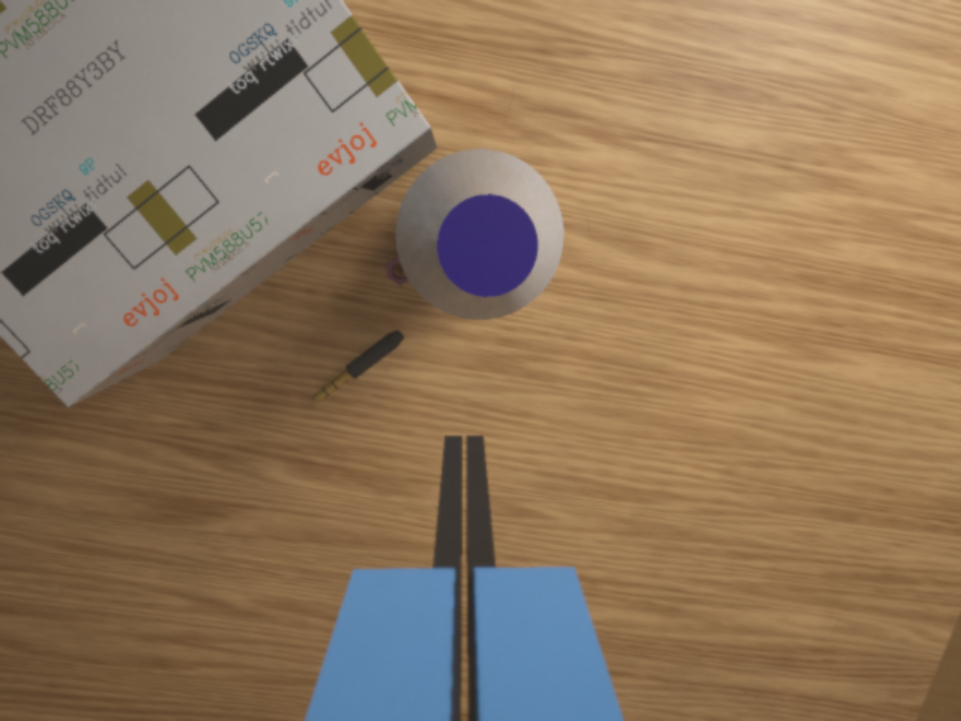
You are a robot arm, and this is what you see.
Prompt: Which side of the fingers is the box at (176, 165) on, and how far over?
Options: 5.1in left | 5.1in right
Response: 5.1in left

Prompt: How far does the nut at (392, 275) sit to either side of the jaws?
Options: 1.7in left | 1.7in right
Response: 1.7in left

Prompt: Which side of the fingers is the bottle at (479, 235) on, and how far over?
Response: 0.2in right

Prompt: What's the fingertip-to-target distance if the target is the plug at (362, 362)?
Options: 10.1in | 1.3in | 2.6in | 5.1in
Response: 10.1in

